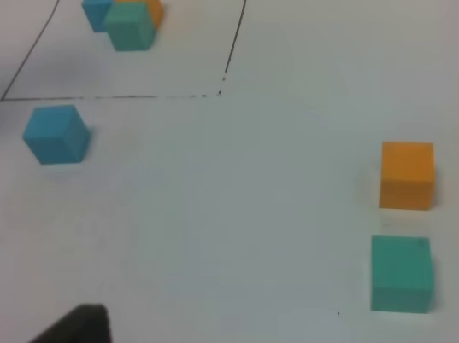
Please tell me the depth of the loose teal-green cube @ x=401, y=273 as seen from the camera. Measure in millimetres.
about 358 mm

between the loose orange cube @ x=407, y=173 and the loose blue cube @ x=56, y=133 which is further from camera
the loose blue cube

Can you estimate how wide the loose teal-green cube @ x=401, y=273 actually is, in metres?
about 0.042 m

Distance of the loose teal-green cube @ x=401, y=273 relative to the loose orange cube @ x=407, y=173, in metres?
about 0.088 m

